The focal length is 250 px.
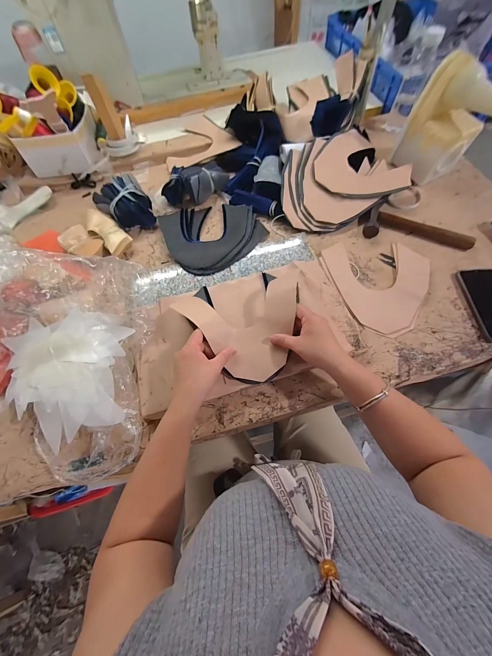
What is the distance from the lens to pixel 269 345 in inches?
17.11

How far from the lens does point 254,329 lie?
0.438 m

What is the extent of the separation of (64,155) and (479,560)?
100.7 cm

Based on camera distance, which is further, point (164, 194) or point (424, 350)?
point (164, 194)

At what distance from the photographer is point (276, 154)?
2.128ft

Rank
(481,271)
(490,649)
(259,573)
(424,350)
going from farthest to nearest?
(481,271), (424,350), (259,573), (490,649)

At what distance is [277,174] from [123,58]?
60.2cm

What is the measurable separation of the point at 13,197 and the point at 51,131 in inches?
7.92

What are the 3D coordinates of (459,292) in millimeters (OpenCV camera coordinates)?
(424, -71, 505)

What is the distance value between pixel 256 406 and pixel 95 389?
0.865 ft

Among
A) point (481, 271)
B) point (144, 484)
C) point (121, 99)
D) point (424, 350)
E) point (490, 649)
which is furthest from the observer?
point (121, 99)

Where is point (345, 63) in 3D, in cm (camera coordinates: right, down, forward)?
(25.3, -67.4, 64.7)

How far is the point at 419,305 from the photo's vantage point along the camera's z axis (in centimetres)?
49.6

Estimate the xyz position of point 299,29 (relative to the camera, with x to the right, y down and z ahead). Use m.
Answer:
(0.327, -1.814, 1.544)

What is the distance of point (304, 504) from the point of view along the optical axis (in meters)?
0.248

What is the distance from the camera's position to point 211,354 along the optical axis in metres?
0.423

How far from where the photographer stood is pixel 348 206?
583mm

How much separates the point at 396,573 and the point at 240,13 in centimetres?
264.1

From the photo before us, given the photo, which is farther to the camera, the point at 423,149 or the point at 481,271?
the point at 423,149

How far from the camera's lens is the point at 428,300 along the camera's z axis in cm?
50.3

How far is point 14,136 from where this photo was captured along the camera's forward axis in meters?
0.638

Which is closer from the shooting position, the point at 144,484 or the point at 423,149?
the point at 144,484

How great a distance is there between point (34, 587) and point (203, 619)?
47.79 inches
